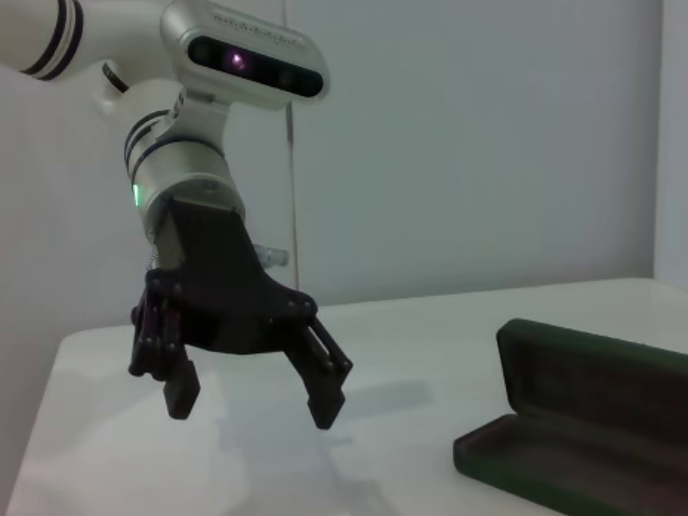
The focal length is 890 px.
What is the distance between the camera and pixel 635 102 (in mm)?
904

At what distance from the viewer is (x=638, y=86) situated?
90.0 cm

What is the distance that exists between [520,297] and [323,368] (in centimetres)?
47.5

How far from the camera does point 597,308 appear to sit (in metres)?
0.842

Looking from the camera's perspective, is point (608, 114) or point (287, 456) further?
point (608, 114)

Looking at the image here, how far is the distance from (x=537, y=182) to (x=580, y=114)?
7.9 centimetres

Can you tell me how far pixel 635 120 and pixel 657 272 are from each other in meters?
0.160

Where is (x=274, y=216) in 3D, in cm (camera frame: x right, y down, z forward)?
(-6.5, -3.9, 83.8)

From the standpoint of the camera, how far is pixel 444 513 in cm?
49.2

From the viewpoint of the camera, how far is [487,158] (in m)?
0.879

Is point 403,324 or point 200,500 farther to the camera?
point 403,324

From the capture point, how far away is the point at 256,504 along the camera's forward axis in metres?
0.506

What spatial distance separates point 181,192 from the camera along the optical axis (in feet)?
1.543

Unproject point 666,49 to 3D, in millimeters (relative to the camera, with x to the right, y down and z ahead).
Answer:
(315, -204, 871)

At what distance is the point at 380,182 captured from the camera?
0.856m

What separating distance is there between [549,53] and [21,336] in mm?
558

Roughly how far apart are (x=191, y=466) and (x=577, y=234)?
52.7cm

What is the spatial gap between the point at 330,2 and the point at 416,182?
18.9 centimetres

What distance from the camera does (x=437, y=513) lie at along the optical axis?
1.616 ft

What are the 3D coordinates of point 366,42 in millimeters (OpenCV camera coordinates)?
(20, -198, 814)

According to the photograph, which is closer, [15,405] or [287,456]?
[287,456]
